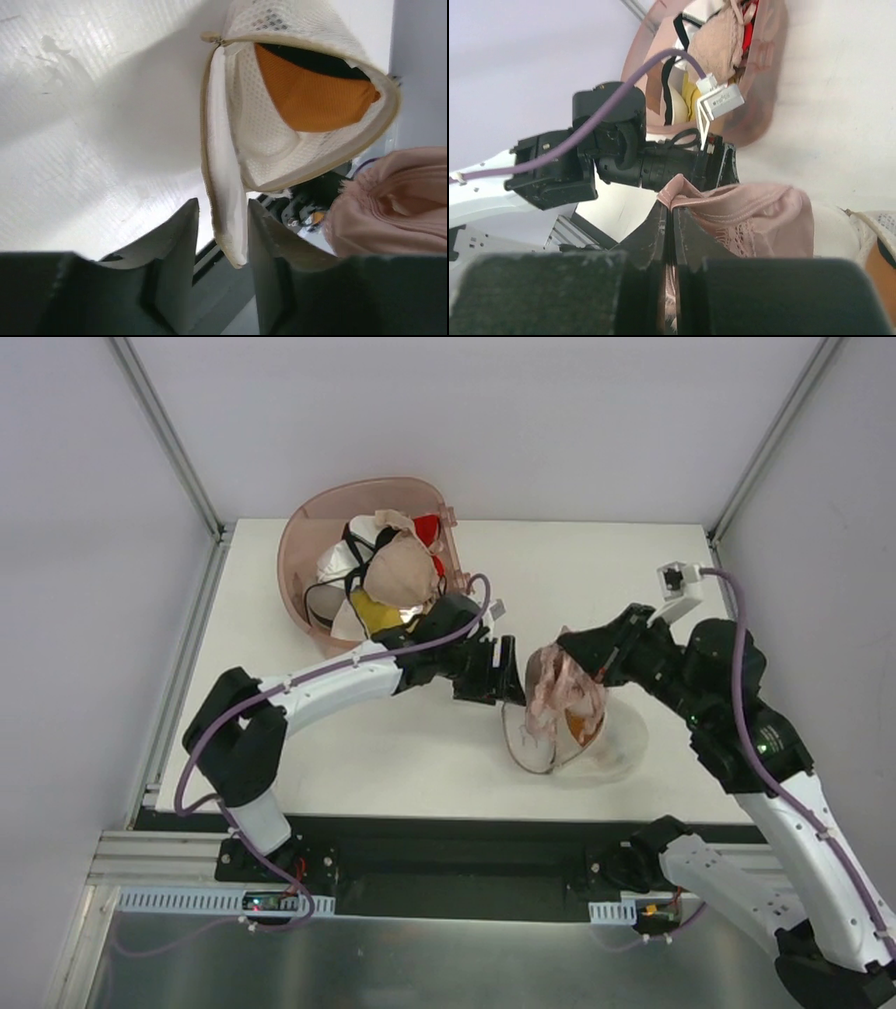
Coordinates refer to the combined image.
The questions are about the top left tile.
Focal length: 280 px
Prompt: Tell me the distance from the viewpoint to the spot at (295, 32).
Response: 0.177 m, roughly.

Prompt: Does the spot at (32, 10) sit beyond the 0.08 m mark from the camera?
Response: Yes

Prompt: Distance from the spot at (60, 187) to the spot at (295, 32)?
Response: They're about 0.199 m apart.

